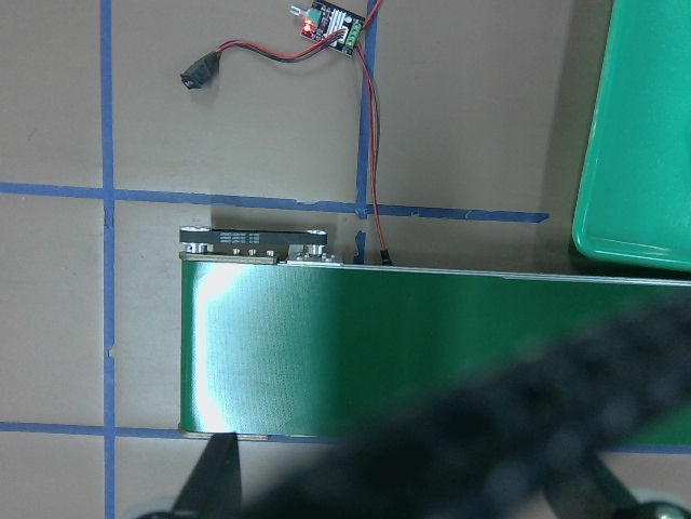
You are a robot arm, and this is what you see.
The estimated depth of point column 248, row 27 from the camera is 456 mm.
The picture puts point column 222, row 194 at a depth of 477 mm.
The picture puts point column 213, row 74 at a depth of 459 mm.
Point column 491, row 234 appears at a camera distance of 492 mm.
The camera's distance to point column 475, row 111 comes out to 475 mm.
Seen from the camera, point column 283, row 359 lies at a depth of 426 mm.
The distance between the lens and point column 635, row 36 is 469 mm.
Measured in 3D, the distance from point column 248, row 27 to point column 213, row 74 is 53 mm.
